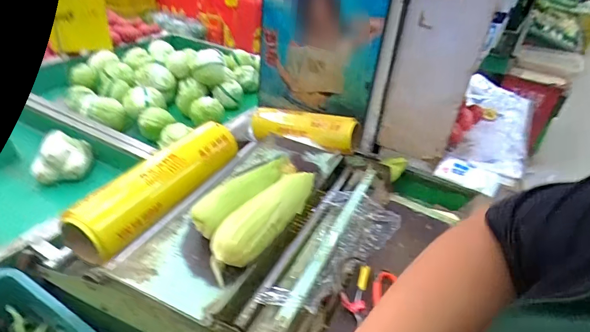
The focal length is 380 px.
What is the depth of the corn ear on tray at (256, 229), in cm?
60.8
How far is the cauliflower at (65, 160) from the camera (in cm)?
111.1
